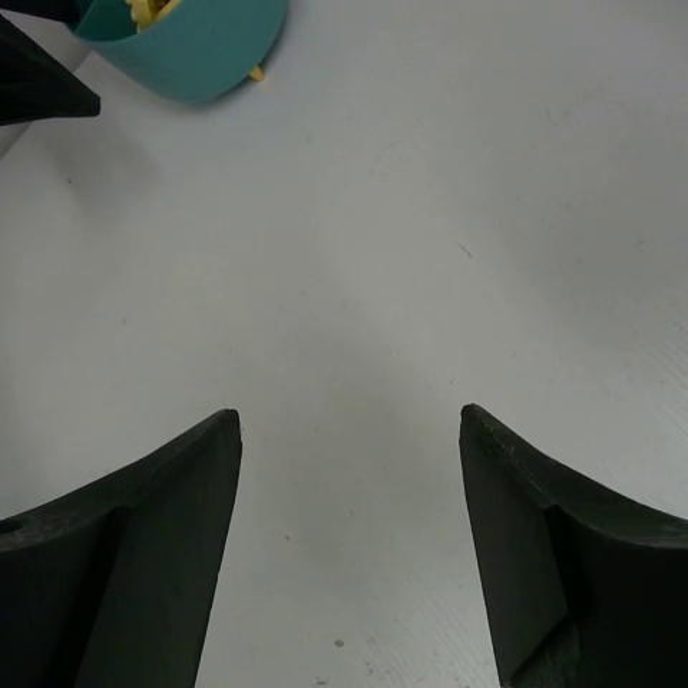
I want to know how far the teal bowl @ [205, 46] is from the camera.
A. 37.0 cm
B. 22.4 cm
A. 37.0 cm
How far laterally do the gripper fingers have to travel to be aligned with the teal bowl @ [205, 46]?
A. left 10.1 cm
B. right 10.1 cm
A. left 10.1 cm
